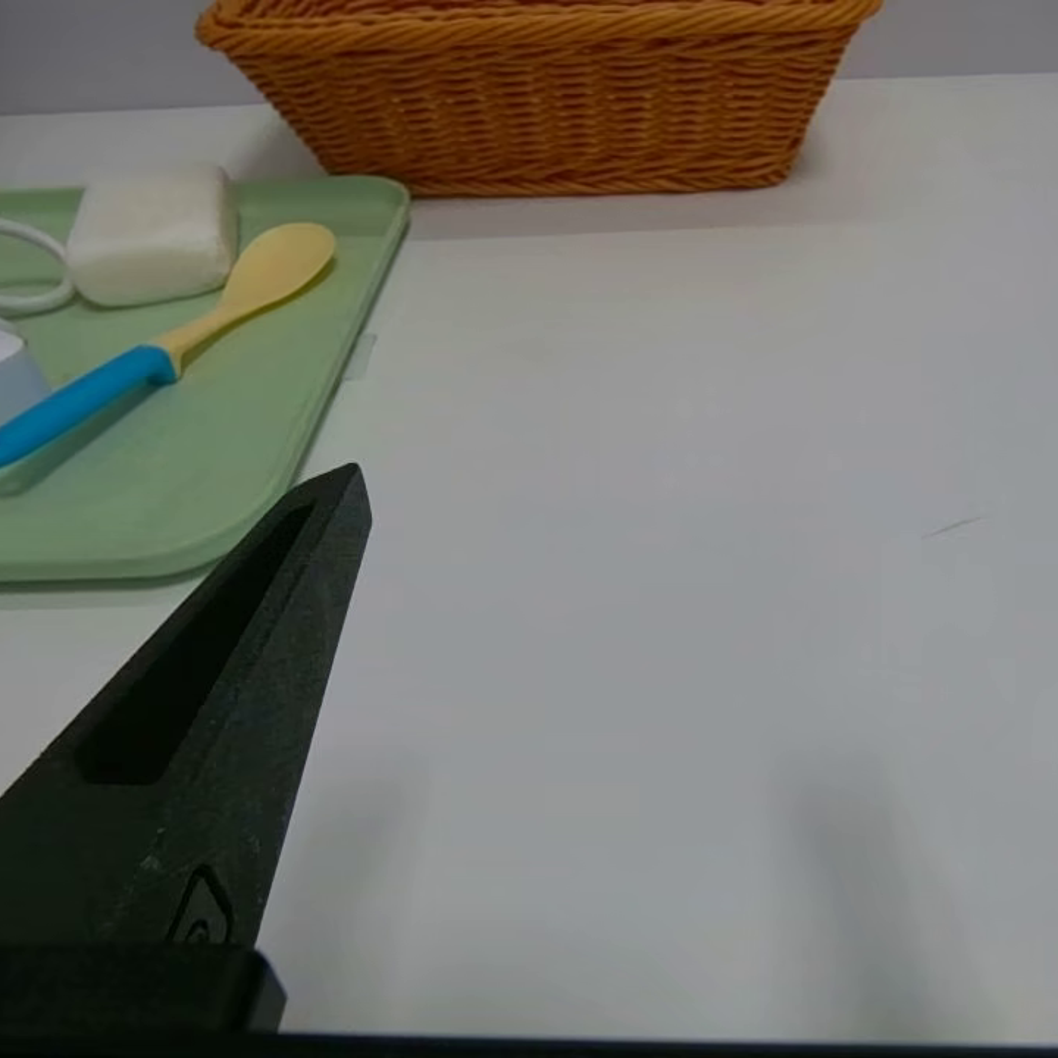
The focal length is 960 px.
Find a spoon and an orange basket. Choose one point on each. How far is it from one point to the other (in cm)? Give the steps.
Spoon: pixel (290, 254), depth ~ 38.8 cm
Orange basket: pixel (472, 97), depth ~ 40.9 cm
Gap across the image ~ 10.2 cm
Depth gap = 40.9 - 38.8 = 2.1 cm
Total distance = sqrt(gap across the image**2 + depth gap**2) = sqrt(10.2**2 + 2.1**2) = 10.4 cm
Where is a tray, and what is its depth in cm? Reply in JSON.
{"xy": [140, 497], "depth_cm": 29.3}
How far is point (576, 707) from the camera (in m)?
0.23
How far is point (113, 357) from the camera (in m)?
0.35
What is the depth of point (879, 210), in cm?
43.0
